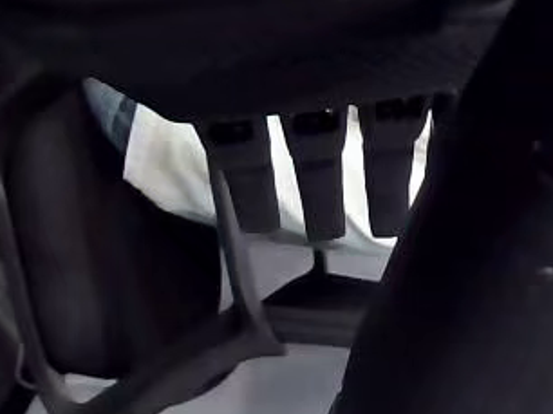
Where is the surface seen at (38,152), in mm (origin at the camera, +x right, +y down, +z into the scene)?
(-225, -49, 579)

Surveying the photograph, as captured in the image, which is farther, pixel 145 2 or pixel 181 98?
pixel 181 98

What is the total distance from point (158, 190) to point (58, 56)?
21.13 inches

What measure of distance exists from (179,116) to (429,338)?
0.053 m

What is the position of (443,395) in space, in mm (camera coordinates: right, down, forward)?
(19, 21, 58)

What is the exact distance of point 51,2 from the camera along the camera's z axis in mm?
58

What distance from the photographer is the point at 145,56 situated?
66mm

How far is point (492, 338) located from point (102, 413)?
56.1 cm

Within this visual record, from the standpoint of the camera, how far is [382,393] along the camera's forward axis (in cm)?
6.4

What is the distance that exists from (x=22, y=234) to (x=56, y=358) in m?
0.127

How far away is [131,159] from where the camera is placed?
1.958 feet

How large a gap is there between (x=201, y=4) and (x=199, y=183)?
510 millimetres

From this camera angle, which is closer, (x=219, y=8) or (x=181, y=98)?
(x=219, y=8)

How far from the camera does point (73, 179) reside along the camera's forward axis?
0.589 m

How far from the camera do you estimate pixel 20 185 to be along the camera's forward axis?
1.884 ft

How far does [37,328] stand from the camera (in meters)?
0.574

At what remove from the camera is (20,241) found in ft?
1.886

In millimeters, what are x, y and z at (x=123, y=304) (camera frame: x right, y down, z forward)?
(-160, 104, 601)

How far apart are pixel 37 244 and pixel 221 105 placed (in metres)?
0.542

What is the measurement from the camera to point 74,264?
589 millimetres
